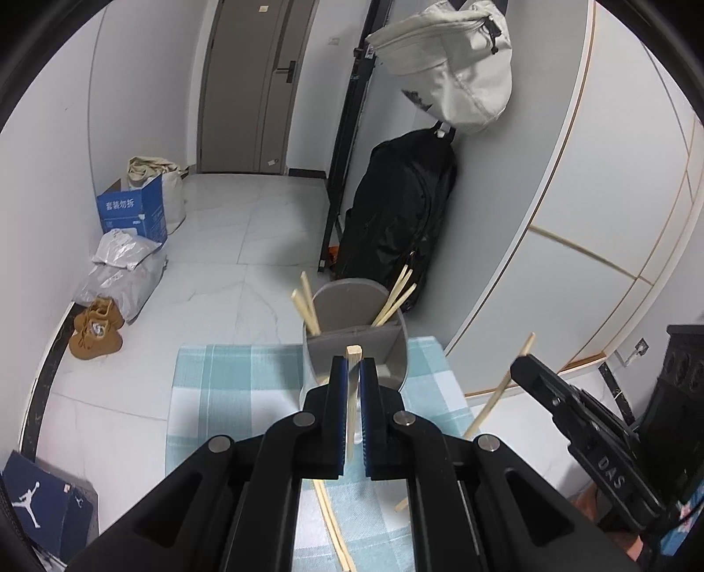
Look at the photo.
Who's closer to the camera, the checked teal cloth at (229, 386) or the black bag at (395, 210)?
checked teal cloth
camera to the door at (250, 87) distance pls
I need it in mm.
1610
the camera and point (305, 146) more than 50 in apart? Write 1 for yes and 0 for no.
1
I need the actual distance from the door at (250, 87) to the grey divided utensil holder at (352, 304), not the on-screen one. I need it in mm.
2356
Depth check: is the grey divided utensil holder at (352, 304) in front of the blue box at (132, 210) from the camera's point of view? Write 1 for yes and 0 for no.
1
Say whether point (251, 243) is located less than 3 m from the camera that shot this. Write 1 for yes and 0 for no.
1
